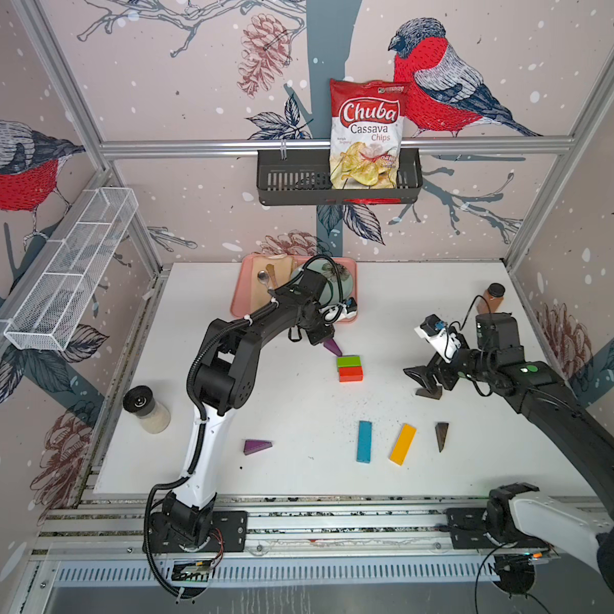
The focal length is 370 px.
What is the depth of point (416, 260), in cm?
127.2
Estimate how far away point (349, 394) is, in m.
0.94
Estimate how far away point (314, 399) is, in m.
0.94
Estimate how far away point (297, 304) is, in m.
0.76
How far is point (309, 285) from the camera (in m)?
0.86
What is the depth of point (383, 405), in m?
0.92
